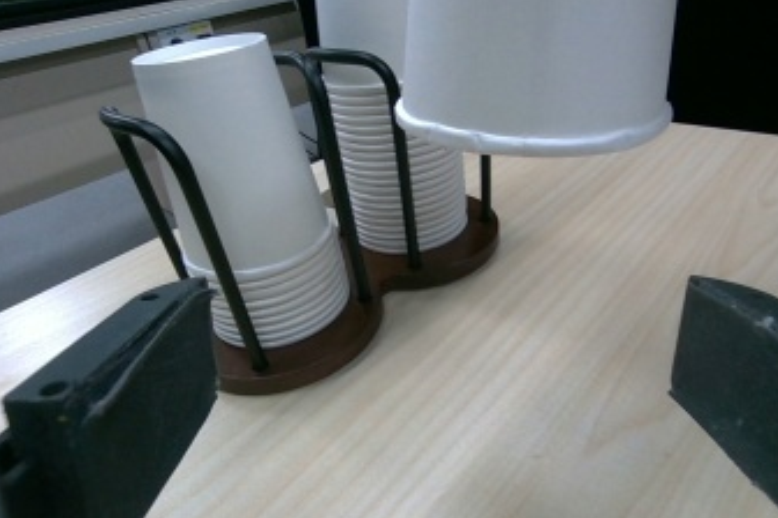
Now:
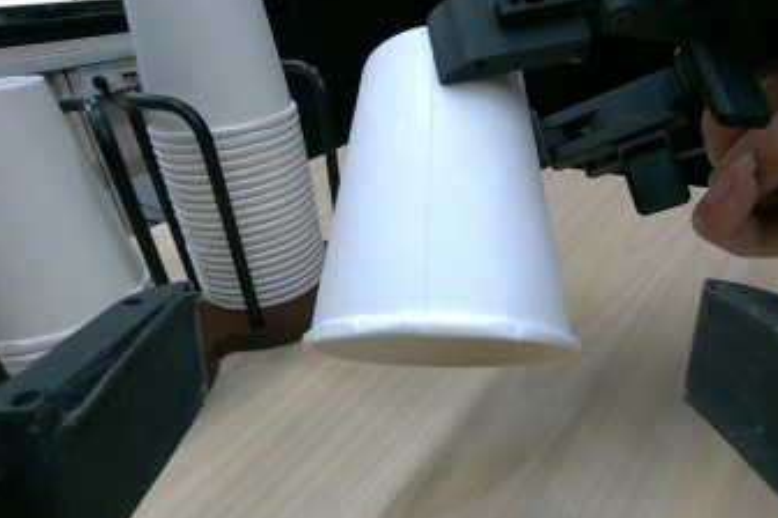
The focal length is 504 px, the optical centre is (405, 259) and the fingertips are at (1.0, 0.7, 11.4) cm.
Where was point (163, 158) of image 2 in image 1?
[337, 110]
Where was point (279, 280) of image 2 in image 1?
[435, 226]
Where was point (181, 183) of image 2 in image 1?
[354, 134]
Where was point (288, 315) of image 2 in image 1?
[441, 258]
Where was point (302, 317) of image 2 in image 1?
[453, 261]
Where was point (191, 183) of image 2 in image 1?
[364, 134]
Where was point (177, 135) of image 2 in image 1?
[358, 88]
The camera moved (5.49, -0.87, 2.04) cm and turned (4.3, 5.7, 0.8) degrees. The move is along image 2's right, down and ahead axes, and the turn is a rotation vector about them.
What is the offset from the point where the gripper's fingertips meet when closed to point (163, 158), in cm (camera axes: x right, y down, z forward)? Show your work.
In image 1: (337, 110)
Lens distortion: small
With the camera's turn undone = (337, 110) rotated by (-4.3, -5.7, -0.8) degrees = (285, 149)
Disparity in x = 285 - 163 = 122 px
Pixels from centre = 285 - 405 = -120 px
Depth = (focal length * move right - pixels from centre * move ahead) / disparity = (504 * 5.49 - (-120) * 2.04) / 122 = (2766.96 - (-244.8)) / 122 = 3011.76 / 122 = 24.7 cm
Right of the camera = (x - centre x) * depth / focal length = (163 - 405) * 24.7 / 504 = -11.9 cm
Down from the camera = (y - centre y) * depth / focal length = (158 - 259) * 24.7 / 504 = -4.9 cm
Offset = (right, down, depth) - fingertips = (-11.9, -4.9, 24.7) - (1.0, 0.7, 11.4) = (-12.9, -5.6, 13.3) cm
Is that point where the fingertips would close? no
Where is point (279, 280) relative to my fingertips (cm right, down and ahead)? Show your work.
In image 1: (435, 226)
Lens distortion: small
With the camera's turn undone = (435, 226) rotated by (-4.3, -5.7, -0.8) degrees = (385, 264)
Disparity in x = 385 - 279 = 106 px
Pixels from centre = 385 - 405 = -20 px
Depth = (focal length * move right - pixels from centre * move ahead) / disparity = (504 * 5.49 - (-20) * 2.04) / 106 = (2766.96 - (-40.8)) / 106 = 2807.76 / 106 = 26.5 cm
Right of the camera = (x - centre x) * depth / focal length = (279 - 405) * 26.5 / 504 = -6.6 cm
Down from the camera = (y - centre y) * depth / focal length = (280 - 259) * 26.5 / 504 = 1.1 cm
Offset = (right, down, depth) - fingertips = (-6.6, 1.1, 26.5) - (1.0, 0.7, 11.4) = (-7.6, 0.4, 15.1) cm
Is that point where the fingertips would close? no
